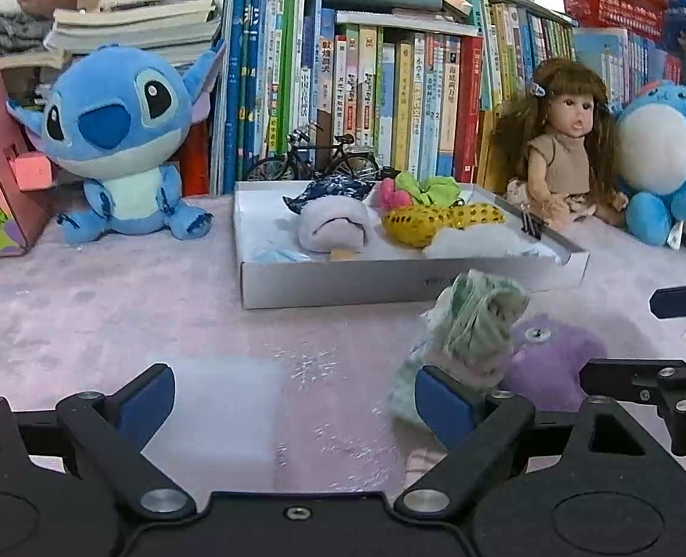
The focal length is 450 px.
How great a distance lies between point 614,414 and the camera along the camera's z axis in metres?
0.083

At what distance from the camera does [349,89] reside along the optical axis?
0.552 metres

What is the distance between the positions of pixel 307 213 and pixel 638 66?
2.325 ft

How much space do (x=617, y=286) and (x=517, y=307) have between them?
276mm

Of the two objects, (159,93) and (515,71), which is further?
(515,71)

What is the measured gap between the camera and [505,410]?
0.094m

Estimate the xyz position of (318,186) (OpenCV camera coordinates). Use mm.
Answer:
(-21, -83, 399)

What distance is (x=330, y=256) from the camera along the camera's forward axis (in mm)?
379

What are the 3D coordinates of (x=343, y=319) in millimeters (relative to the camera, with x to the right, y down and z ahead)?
(1, 27, 304)

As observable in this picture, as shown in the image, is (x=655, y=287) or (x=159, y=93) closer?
(x=159, y=93)

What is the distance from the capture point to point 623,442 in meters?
0.076

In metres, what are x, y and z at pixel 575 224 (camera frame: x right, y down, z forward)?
(0.321, -0.070, 0.553)

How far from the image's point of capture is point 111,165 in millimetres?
351

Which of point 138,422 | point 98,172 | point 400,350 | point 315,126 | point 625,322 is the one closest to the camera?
point 138,422

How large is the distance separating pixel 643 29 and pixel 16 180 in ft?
3.283

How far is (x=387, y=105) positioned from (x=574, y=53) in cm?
37.0

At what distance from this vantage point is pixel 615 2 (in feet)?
1.900

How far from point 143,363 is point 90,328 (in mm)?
57

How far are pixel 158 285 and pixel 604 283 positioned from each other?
1.324ft

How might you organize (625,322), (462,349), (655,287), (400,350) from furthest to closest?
1. (655,287)
2. (625,322)
3. (400,350)
4. (462,349)

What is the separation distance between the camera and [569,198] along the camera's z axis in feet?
1.849

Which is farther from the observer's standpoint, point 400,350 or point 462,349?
point 400,350

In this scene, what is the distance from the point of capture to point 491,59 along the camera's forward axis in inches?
23.82
